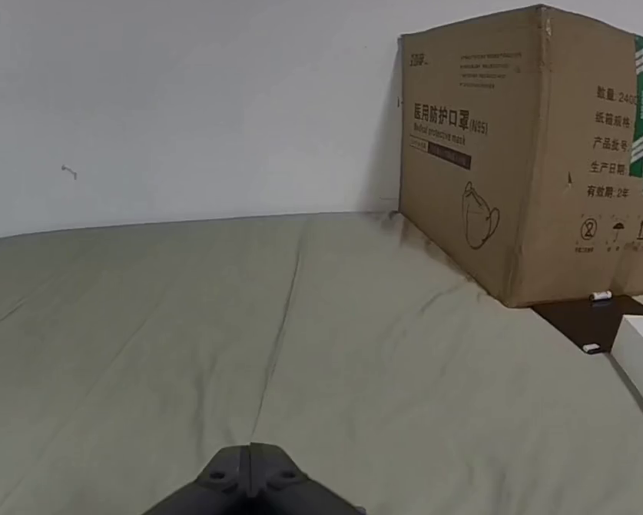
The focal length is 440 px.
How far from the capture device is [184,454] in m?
0.392

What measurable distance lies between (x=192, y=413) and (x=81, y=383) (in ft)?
0.535

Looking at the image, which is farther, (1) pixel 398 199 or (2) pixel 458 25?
(1) pixel 398 199

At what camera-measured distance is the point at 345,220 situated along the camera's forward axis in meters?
1.134

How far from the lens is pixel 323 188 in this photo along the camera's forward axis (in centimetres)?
119.2

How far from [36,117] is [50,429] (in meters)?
0.918

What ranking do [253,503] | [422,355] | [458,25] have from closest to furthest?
[253,503]
[422,355]
[458,25]

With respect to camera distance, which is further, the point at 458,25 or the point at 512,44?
the point at 458,25

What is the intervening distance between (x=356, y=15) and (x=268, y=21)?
9.03 inches

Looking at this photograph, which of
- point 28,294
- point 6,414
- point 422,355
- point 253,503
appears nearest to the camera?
point 253,503

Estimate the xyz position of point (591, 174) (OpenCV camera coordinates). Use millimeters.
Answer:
(461, -138, 649)

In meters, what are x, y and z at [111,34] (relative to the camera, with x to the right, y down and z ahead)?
(-0.510, -0.576, 0.922)

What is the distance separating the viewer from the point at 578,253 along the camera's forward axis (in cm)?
70.2

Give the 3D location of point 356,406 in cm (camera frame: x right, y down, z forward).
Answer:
(4.4, 16.8, 48.0)

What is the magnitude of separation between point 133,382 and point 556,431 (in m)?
0.511

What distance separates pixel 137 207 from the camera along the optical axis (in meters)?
1.104

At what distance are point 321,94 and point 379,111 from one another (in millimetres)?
167

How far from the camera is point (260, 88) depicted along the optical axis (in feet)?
3.473

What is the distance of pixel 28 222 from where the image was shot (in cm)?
104.4

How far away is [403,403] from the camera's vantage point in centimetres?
48.6

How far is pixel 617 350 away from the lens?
0.562m

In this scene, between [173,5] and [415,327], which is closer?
[415,327]

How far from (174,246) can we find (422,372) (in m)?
0.634
